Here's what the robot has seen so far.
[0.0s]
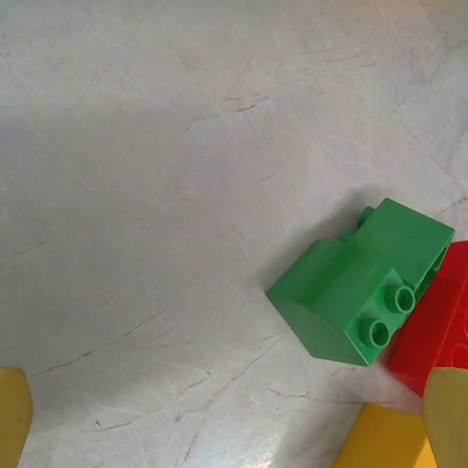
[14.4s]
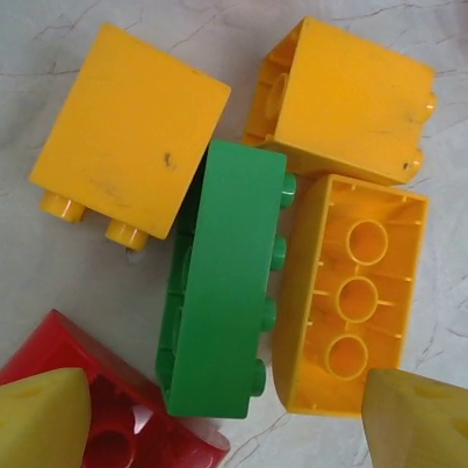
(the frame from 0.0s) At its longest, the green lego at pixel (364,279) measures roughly 67 mm.
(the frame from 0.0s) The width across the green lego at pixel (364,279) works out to 39 mm.
